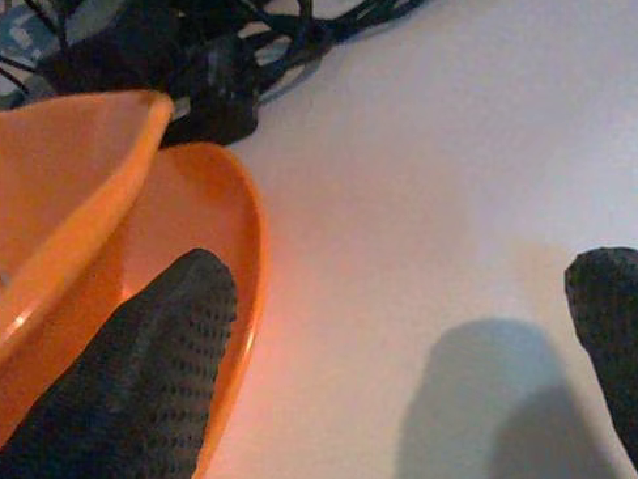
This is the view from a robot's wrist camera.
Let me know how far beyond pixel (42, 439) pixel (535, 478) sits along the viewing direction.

About 3.9cm.

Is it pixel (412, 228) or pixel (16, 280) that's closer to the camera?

Pixel (16, 280) is in front.

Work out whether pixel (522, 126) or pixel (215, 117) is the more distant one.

Pixel (215, 117) is farther.

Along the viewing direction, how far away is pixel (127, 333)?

Around 7.2cm.

